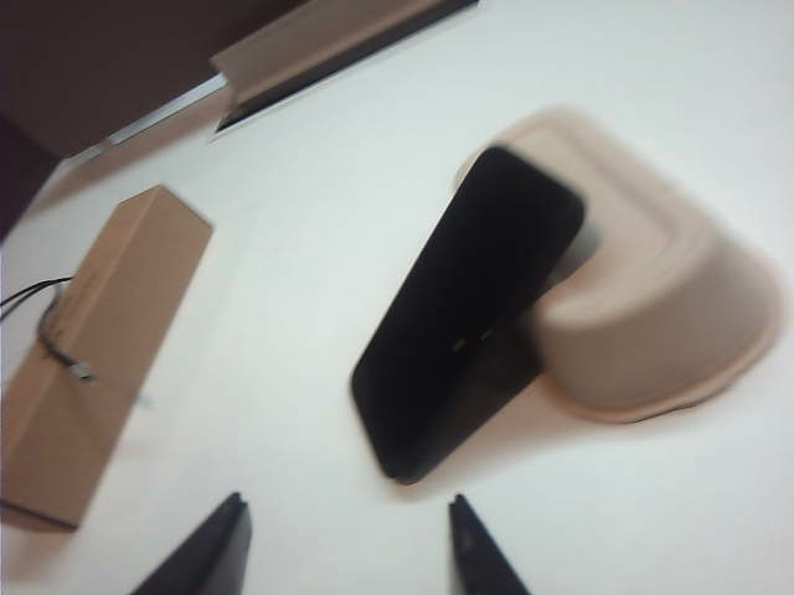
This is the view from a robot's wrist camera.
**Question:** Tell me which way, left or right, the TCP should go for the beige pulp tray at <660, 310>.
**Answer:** right

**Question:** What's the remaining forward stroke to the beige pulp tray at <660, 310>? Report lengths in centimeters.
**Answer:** 12.9 centimeters

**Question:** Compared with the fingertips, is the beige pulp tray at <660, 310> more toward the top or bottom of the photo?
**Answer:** top

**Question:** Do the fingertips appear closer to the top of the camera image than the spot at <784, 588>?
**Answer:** yes

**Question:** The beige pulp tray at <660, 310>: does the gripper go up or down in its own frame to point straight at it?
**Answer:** down

